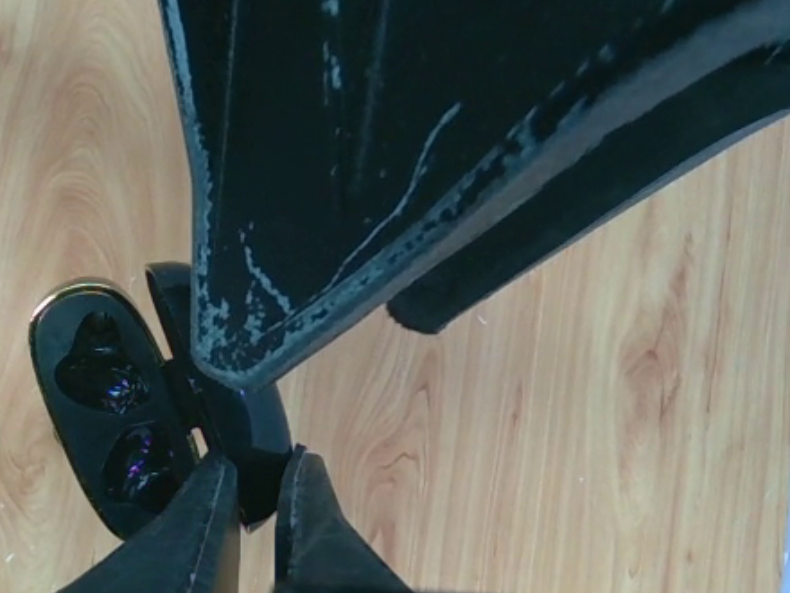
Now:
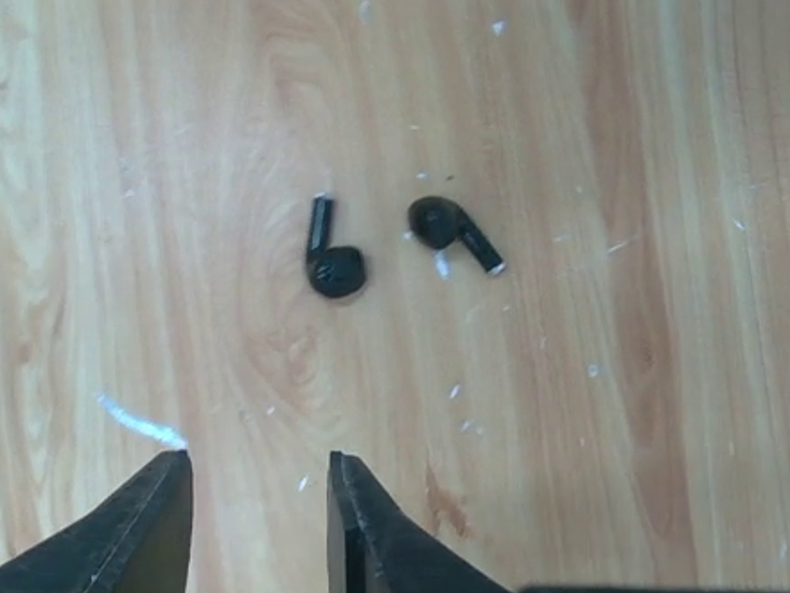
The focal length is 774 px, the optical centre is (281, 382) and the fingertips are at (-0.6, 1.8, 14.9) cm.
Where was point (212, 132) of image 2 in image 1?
[17, 316]
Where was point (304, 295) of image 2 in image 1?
[47, 437]
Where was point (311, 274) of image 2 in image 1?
[57, 425]
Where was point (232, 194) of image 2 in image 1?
[19, 358]
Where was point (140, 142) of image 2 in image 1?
out of view
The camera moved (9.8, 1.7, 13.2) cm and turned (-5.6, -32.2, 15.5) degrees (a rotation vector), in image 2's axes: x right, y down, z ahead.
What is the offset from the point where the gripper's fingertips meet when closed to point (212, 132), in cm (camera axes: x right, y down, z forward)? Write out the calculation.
In image 1: (17, 316)
Lens distortion: small
Corrected for the turn = (17, 316) rotated by (5.6, 32.2, -15.5) degrees = (441, 254)
Parallax in x = 441 - 212 = 229 px
Pixels from centre = 441 - 281 = 160 px
Depth = (focal length × move right - pixels from centre × move ahead) / parallax = (774 × 9.8 - 160 × 13.2) / 229 = (7585.2 - 2112) / 229 = 5473.2 / 229 = 23.9 cm
Right of the camera = (x - centre x) × depth / focal length = (212 - 281) × 23.9 / 774 = -2.1 cm
Down from the camera = (y - centre y) × depth / focal length = (132 - 382) × 23.9 / 774 = -7.7 cm
From the fingertips = (right, down, depth) - fingertips = (-2.1, -7.7, 23.9) - (-0.6, 1.8, 14.9) = (-1.5, -9.5, 9.0) cm
Between the fingers? no
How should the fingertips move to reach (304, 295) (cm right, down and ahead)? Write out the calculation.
In image 1: (47, 437)
Lens distortion: small
Corrected for the turn = (47, 437) rotated by (5.6, 32.2, -15.5) degrees = (502, 360)
Parallax in x = 502 - 304 = 198 px
Pixels from centre = 502 - 281 = 221 px
Depth = (focal length × move right - pixels from centre × move ahead) / parallax = (774 × 9.8 - 221 × 13.2) / 198 = (7585.2 - 2917.2) / 198 = 4668 / 198 = 23.6 cm
Right of the camera = (x - centre x) × depth / focal length = (304 - 281) × 23.6 / 774 = 0.7 cm
Down from the camera = (y - centre y) × depth / focal length = (295 - 382) × 23.6 / 774 = -2.7 cm
From the fingertips = (right, down, depth) - fingertips = (0.7, -2.7, 23.6) - (-0.6, 1.8, 14.9) = (1.3, -4.5, 8.7) cm
Between the fingers? no
